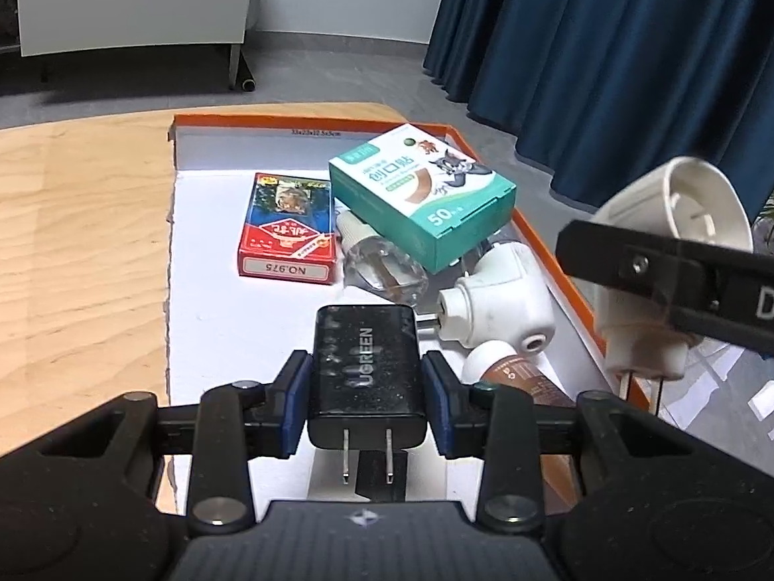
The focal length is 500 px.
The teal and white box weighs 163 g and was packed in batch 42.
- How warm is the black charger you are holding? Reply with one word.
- Unknown
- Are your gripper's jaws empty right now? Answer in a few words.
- No, they hold something.
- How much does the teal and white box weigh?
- The teal and white box weighs 163 g.
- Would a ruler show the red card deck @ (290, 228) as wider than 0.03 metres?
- Yes
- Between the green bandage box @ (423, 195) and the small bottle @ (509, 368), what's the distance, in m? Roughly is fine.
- 0.11 metres
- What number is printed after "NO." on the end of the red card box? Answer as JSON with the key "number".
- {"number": "975"}
